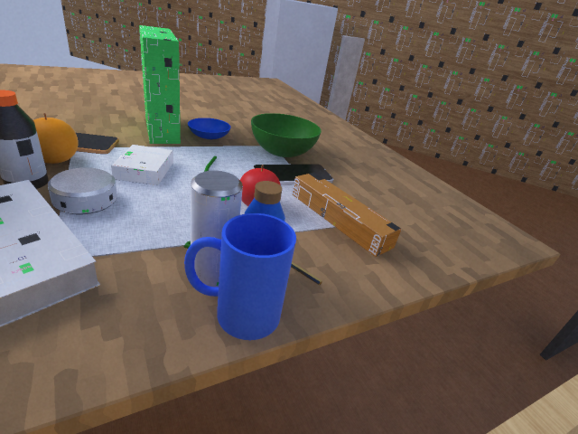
viewer distance to the mug at (248, 274)	0.32 m.
pixel (69, 143) camera range	0.58 m.
viewer distance to the can at (210, 217)	0.36 m.
camera depth of pixel (396, 318)	0.45 m.
the can at (210, 217) to the bowl at (209, 127) straight line	0.54 m.
the box at (161, 84) camera distance	0.67 m.
